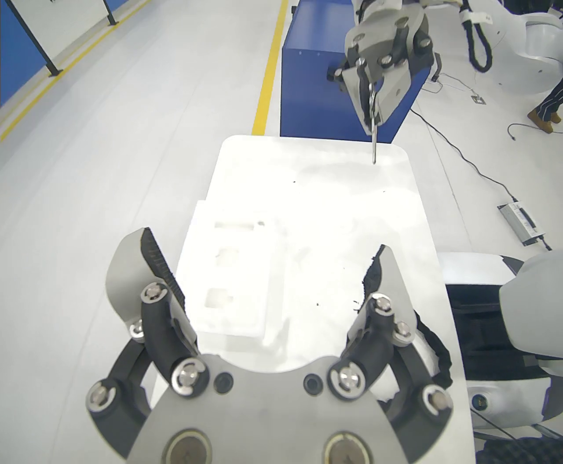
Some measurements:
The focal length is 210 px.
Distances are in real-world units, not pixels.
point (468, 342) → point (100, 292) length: 165.2 cm
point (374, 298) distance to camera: 8.9 cm
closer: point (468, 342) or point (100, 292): point (468, 342)
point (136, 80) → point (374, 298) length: 284.7 cm
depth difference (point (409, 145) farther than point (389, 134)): 83.3 cm
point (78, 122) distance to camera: 173.4 cm
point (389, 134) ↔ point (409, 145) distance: 110.2 cm
